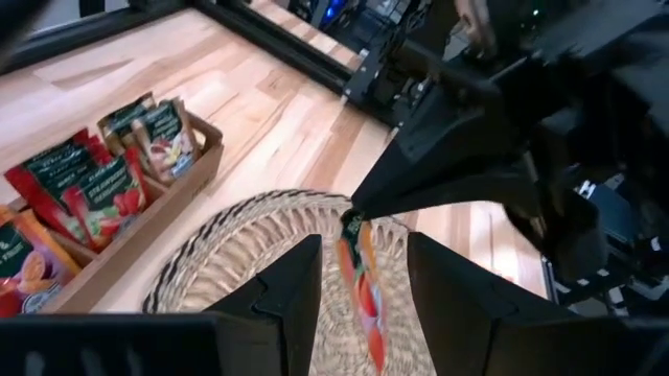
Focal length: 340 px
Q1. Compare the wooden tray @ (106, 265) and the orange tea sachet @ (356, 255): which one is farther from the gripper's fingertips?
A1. wooden tray

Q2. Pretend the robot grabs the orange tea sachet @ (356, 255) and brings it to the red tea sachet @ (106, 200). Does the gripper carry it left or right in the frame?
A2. left

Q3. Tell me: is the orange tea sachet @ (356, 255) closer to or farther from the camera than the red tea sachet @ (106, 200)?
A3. closer

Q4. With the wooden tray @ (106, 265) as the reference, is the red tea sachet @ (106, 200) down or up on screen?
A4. up

